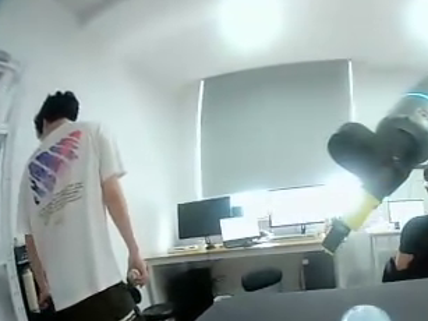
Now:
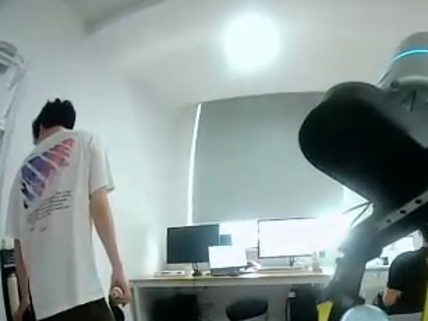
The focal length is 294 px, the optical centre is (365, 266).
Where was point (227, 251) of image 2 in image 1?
[239, 223]
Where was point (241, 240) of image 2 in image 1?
[253, 211]
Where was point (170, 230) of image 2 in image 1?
[181, 206]
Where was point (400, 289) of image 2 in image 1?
[412, 253]
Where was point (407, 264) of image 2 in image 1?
[418, 230]
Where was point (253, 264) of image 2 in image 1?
[265, 234]
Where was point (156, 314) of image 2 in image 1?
[172, 290]
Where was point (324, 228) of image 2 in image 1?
[332, 195]
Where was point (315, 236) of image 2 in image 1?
[325, 204]
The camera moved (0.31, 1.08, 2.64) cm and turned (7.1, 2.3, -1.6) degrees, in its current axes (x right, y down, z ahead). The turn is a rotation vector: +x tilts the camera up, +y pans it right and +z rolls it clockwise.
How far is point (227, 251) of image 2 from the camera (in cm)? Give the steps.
Same point in image 1: (239, 223)
Lens distortion: too large to triangulate
Depth ≈ 206.1 cm
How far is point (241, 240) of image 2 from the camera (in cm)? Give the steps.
Same point in image 1: (253, 211)
Lens distortion: too large to triangulate
Depth ≈ 235.6 cm
